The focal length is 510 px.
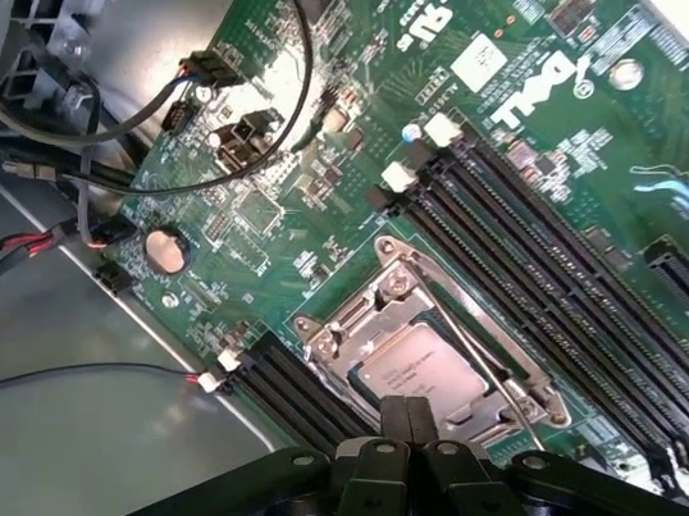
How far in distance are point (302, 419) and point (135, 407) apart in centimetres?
7.5

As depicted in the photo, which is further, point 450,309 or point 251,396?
point 251,396

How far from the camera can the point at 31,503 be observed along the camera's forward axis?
17.8 cm

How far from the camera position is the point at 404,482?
0.093m

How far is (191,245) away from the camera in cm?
22.9

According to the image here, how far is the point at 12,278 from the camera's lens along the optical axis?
0.224 meters

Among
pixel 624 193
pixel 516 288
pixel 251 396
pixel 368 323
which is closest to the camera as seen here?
pixel 624 193

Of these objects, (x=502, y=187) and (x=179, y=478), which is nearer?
(x=502, y=187)

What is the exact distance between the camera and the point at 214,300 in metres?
0.237

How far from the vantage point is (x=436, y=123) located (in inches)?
5.90

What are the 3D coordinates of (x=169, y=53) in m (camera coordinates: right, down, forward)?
(-0.071, -0.084, 0.211)

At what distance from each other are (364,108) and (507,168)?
0.053 m

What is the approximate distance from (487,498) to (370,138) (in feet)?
0.414

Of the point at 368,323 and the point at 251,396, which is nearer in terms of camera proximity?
the point at 368,323

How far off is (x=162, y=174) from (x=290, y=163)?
0.063 m

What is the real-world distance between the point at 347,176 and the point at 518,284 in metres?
0.072

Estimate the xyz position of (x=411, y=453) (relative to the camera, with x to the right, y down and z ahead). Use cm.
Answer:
(1.6, 4.6, 11.7)

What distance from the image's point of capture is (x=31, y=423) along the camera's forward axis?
194mm

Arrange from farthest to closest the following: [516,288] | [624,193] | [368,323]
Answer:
[368,323]
[516,288]
[624,193]

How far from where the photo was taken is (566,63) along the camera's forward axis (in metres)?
0.147

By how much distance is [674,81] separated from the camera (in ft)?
0.453

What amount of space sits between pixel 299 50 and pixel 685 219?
137 millimetres

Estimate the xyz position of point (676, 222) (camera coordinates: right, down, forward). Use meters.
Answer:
(0.103, -0.011, 0.151)
